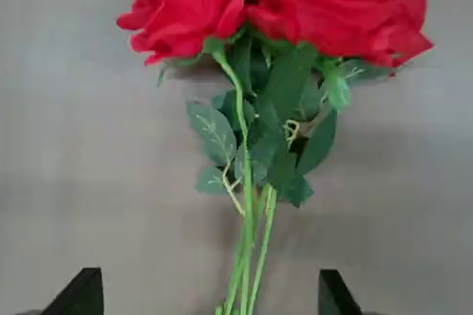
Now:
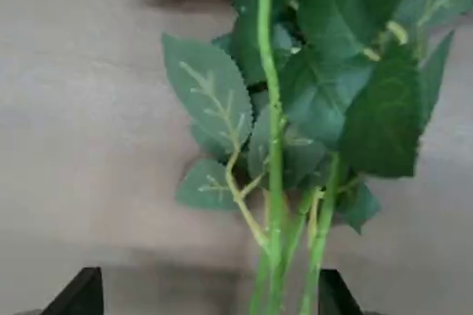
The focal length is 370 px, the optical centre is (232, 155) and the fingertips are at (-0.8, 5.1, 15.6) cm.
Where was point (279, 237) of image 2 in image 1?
[251, 211]
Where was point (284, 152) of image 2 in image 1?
[252, 166]
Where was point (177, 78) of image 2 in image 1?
[195, 122]
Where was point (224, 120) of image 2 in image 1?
[221, 146]
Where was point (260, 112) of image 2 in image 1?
[240, 144]
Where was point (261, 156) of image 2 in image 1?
[241, 167]
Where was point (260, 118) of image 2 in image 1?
[240, 147]
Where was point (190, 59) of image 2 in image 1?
[202, 114]
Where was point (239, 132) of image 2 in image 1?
[230, 153]
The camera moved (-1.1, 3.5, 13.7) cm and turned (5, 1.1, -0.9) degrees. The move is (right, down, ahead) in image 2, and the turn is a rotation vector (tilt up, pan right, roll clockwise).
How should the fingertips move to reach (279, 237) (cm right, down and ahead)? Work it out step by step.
Same point in image 1: (251, 211)
Lens distortion: small
Corrected for the turn = (251, 211) rotated by (-5, -1.1, 0.9) degrees = (243, 245)
Shift in x = 243 − 279 = -36 px
Pixels from centre = 243 − 232 = 11 px
Depth = (focal length × move right − pixels from centre × move ahead) / shift = (370 × (-1.1) − 11 × 13.7) / (-36) = (-407 − 150.7) / (-36) = -557.7 / (-36) = 15.5 cm
Right of the camera = (x − centre x) × depth / focal length = (279 − 232) × 15.5 / 370 = 2.0 cm
Down from the camera = (y − centre y) × depth / focal length = (237 − 155) × 15.5 / 370 = 3.4 cm
From the fingertips = (right, down, depth) − fingertips = (2.0, 3.4, 15.5) − (-0.8, 5.1, 15.6) = (2.8, -1.7, -0.1) cm
Is that point where the fingertips would close? maybe
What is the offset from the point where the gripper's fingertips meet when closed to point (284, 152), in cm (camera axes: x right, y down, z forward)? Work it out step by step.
Same point in image 1: (252, 166)
Lens distortion: small
Corrected for the turn = (252, 166) rotated by (-5, -1.1, 0.9) degrees = (245, 199)
Shift in y = 199 − 152 = 47 px
Pixels from centre = 199 − 155 = 44 px
Depth = (focal length × move down − pixels from centre × move ahead) / shift = (370 × 3.5 − 44 × 13.7) / 47 = (1295 − 602.8) / 47 = 692.2 / 47 = 14.7 cm
Right of the camera = (x − centre x) × depth / focal length = (284 − 232) × 14.7 / 370 = 2.1 cm
Down from the camera = (y − centre y) × depth / focal length = (152 − 155) × 14.7 / 370 = -0.1 cm
From the fingertips = (right, down, depth) − fingertips = (2.1, -0.1, 14.7) − (-0.8, 5.1, 15.6) = (2.9, -5.2, -0.9) cm
Is that point where the fingertips would close? no
